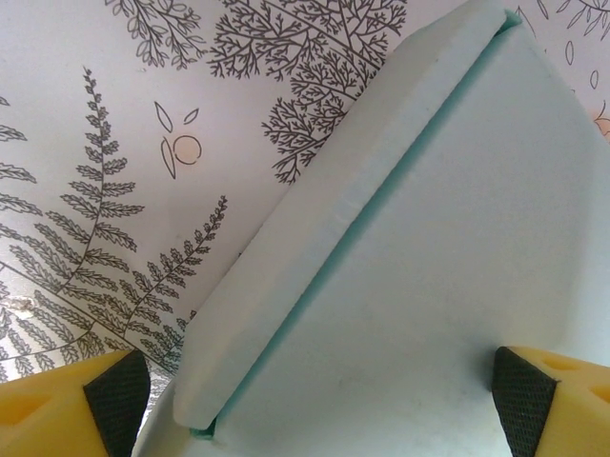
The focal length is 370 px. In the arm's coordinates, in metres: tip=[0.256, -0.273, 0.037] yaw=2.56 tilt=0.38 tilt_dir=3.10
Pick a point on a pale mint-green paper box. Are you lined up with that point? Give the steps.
Pale mint-green paper box: pixel (429, 238)
Spot straight below the gripper: (315, 364)
Error right in the picture ≈ 0.022 m
Error up in the picture ≈ 0.035 m
Picture right, in the arm's axes = (cos(yaw), sin(yaw)) = (cos(2.56), sin(2.56)) = (-0.836, 0.549)
Picture up, in the arm's axes = (-sin(yaw), cos(yaw)) = (-0.549, -0.836)
Move = error right × picture right + error up × picture up = 0.022 × (-0.836, 0.549) + 0.035 × (-0.549, -0.836) = (-0.038, -0.017) m
Goal = tip + move = (0.256, -0.273) + (-0.038, -0.017) = (0.218, -0.290) m
Length of the move = √((-0.038)² + (-0.017)²) = 0.042 m
Lined up (within 0.02 m)? 0.042 ≥ 0.02, so no
